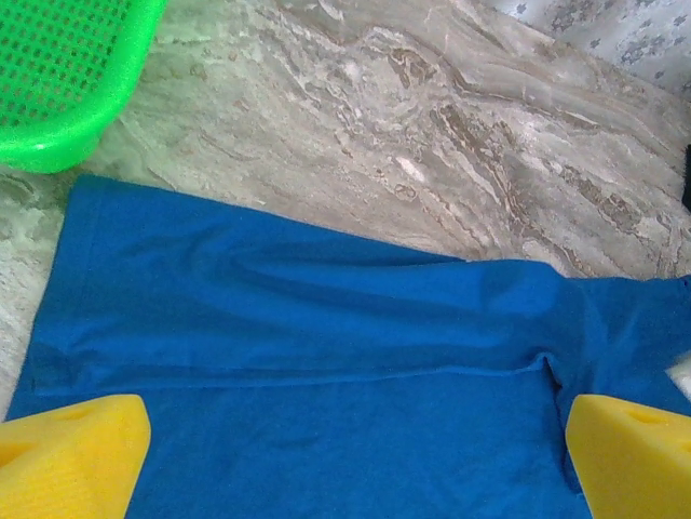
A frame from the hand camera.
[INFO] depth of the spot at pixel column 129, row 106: 0.32 m
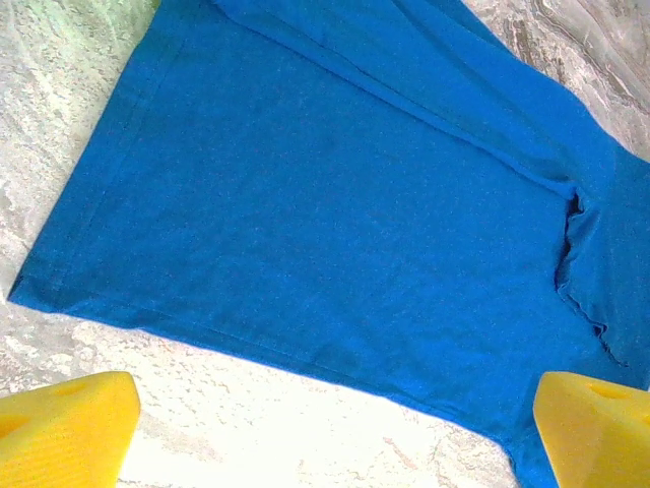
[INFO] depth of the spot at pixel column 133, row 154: 0.22 m
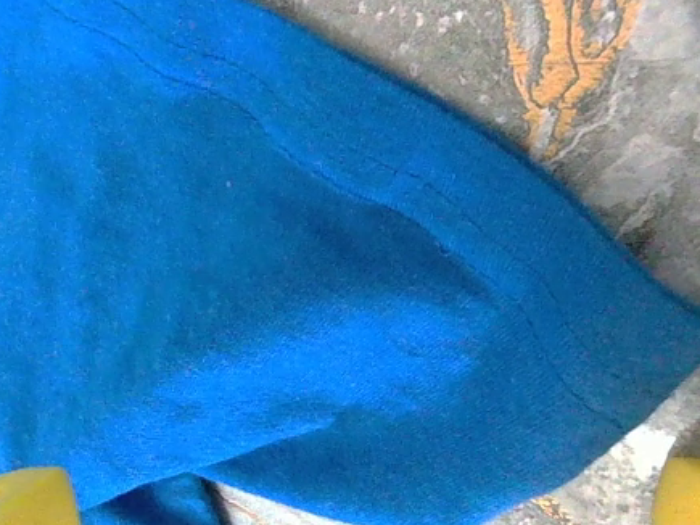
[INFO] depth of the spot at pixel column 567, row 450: 0.09 m
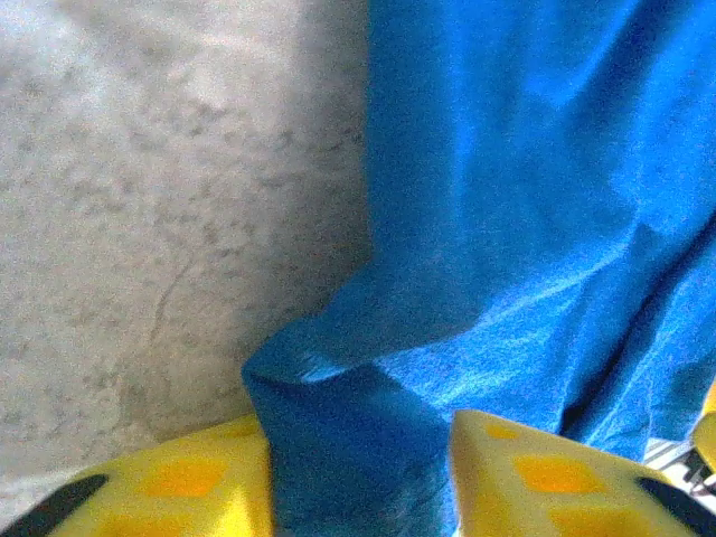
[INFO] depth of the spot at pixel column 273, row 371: 0.07 m
